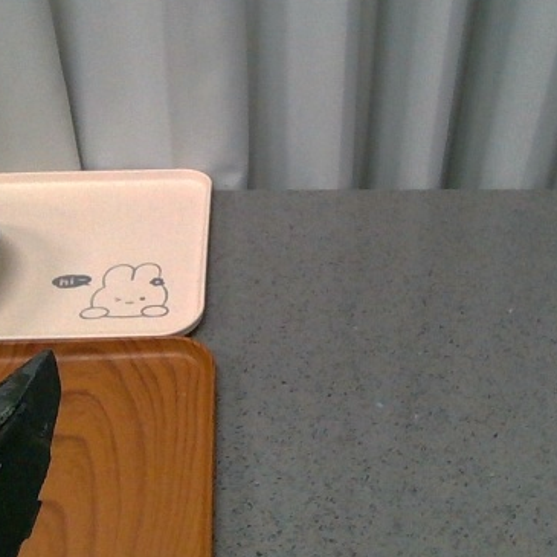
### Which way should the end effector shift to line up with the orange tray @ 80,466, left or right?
I'm going with left.

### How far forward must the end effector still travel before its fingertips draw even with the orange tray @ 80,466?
Around 15.8 centimeters forward.

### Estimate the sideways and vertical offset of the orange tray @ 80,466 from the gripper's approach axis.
Go 10.6 centimeters left and 22.5 centimeters down.

